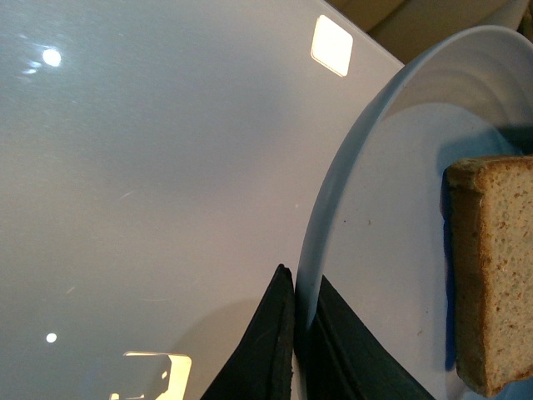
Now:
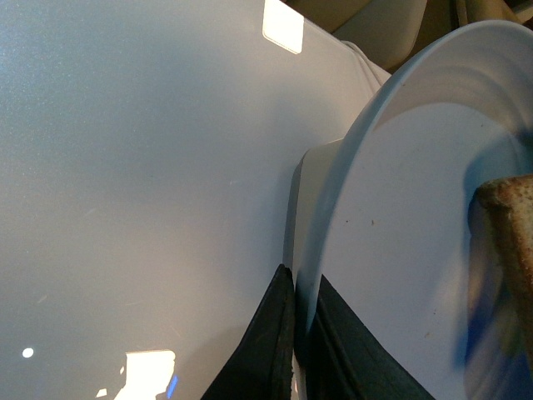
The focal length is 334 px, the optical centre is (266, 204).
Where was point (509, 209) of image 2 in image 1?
moved
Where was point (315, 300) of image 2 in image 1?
on the gripper
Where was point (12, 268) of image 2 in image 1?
[133, 275]
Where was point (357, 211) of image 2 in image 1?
moved
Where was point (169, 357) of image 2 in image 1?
hidden
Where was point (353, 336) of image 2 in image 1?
on the gripper
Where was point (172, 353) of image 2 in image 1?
hidden
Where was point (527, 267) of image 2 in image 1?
moved
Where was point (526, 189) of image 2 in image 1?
moved
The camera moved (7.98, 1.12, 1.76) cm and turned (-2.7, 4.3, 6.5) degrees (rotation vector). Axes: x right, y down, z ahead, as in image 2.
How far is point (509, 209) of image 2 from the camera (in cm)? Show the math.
Same point in image 1: it moved, so can't triangulate
Estimated depth ≈ 15.2 cm
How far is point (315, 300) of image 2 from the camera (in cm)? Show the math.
Same point in image 1: it moves with the camera, so can't triangulate
Estimated depth ≈ 8.2 cm
